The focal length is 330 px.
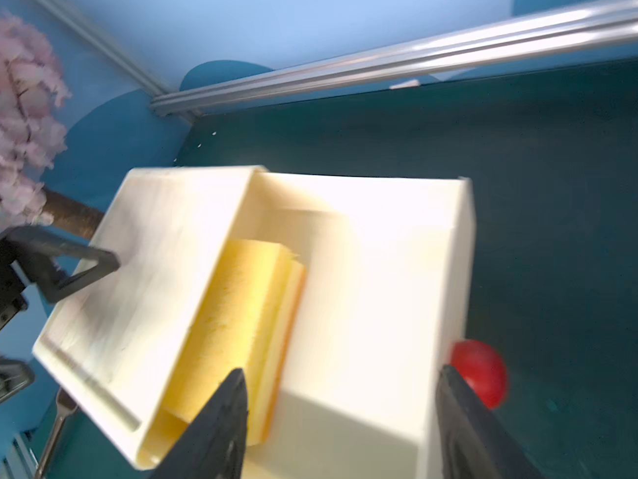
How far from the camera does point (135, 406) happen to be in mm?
235

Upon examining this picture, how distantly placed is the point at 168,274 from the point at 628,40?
1.544ft

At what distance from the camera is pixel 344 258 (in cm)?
26.5

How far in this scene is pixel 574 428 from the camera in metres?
0.273

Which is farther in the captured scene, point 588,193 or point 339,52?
point 339,52

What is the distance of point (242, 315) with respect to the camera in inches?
9.40

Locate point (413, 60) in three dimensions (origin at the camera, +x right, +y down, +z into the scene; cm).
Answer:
(13.0, -22.8, 42.5)

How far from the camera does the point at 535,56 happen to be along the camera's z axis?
0.343 metres

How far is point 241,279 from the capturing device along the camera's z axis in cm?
24.7

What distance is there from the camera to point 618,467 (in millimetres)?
253

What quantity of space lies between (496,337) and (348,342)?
170mm

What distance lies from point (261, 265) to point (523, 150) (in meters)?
0.330

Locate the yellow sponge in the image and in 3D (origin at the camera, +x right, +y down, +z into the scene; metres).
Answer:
(239, 315), at (-0.055, 0.048, 0.240)

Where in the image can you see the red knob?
(480, 370)

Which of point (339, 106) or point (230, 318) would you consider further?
point (339, 106)

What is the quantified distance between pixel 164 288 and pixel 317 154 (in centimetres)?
36.5

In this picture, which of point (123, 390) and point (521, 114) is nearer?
point (123, 390)

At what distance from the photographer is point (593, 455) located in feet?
0.859

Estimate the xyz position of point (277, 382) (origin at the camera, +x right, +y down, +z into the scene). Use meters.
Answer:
(-0.030, 0.097, 0.259)
